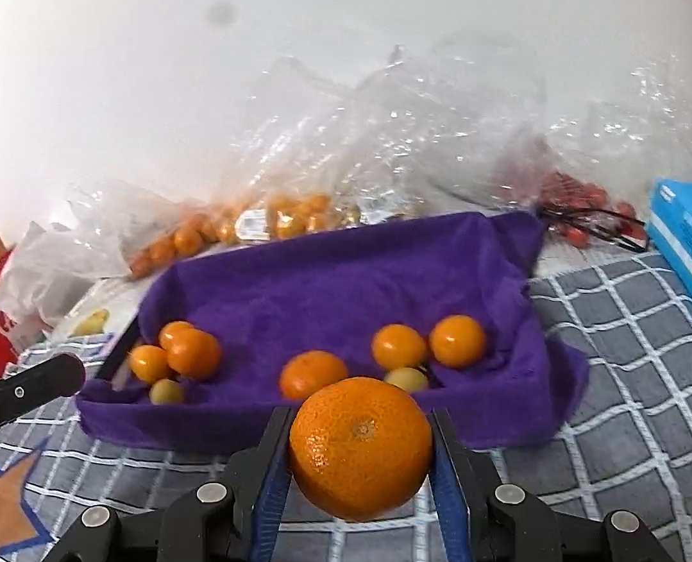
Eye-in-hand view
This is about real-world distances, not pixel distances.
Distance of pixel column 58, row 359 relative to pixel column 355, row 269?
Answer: 26.4 centimeters
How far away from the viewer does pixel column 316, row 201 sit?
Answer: 45.9 centimeters
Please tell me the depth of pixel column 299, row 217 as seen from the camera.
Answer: 44.7 centimeters
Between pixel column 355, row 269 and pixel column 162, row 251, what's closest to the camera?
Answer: pixel column 355, row 269
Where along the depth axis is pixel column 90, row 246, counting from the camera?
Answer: 40.7 centimeters
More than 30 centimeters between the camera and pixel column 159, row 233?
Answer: yes
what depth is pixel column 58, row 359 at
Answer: 16.0 centimeters
